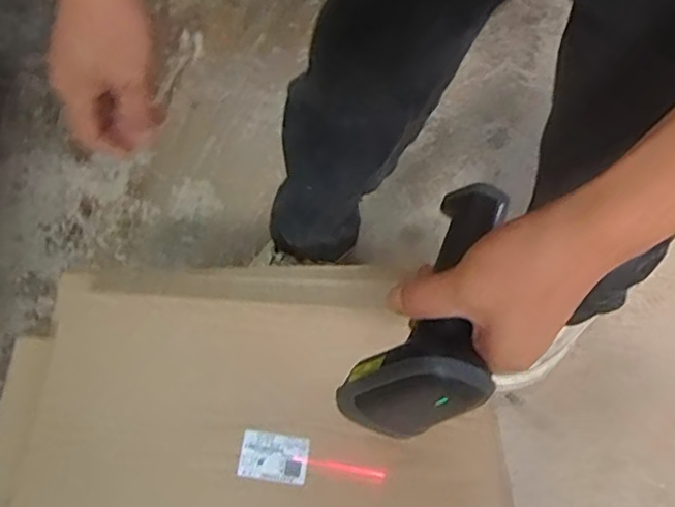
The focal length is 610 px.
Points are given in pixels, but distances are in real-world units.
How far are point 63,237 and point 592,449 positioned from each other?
34.96 inches

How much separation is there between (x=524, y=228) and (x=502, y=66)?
0.942 m

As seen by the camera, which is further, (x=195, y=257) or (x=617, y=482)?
(x=195, y=257)

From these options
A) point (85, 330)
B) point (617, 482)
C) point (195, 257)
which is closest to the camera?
point (85, 330)

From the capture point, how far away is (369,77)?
23.96 inches

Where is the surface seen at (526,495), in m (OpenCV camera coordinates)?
(0.262, 0.334, 0.849)

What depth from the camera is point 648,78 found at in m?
0.426

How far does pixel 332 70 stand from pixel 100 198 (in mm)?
594

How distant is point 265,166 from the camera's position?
107.1 cm

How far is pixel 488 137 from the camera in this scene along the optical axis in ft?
3.672

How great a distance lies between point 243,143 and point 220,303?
1.762 feet

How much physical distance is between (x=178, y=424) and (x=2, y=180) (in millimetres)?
702

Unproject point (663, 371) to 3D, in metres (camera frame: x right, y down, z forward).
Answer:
(0.502, 0.182, 0.950)

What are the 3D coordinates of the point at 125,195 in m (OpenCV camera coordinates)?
(-0.367, -0.101, 1.043)

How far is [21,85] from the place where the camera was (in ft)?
3.792

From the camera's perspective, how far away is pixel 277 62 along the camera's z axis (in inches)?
46.98

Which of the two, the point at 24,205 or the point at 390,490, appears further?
the point at 24,205

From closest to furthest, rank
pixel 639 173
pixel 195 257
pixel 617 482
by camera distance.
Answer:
pixel 639 173 < pixel 617 482 < pixel 195 257

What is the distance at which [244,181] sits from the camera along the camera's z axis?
3.498ft

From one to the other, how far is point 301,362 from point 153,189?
0.570 meters

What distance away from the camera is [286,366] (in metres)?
0.615

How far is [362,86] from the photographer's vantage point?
0.620 meters

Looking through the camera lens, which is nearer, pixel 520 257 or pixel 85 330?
pixel 520 257
